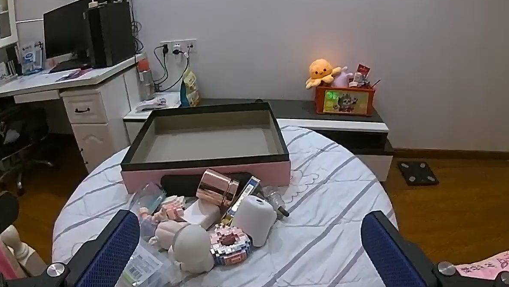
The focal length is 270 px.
Can you estimate how wide the white rounded block at 254,218 actually is? (Unit: m) No need to be exact.
0.06
Locate the orange toy box with one point.
346,101
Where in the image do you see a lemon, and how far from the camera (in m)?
Not in frame
